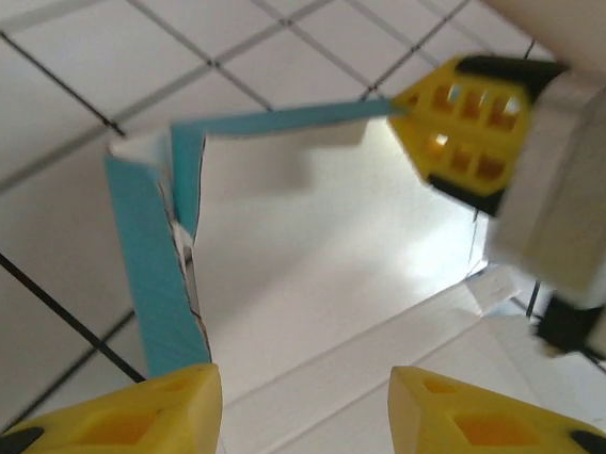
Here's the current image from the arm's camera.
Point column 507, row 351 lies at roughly 28cm from the camera.
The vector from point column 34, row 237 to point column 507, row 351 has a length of 29cm.
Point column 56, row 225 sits 22cm from the camera.
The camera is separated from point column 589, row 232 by 8cm.
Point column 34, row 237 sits 22cm from the camera.
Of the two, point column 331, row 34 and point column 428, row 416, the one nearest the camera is point column 428, row 416.
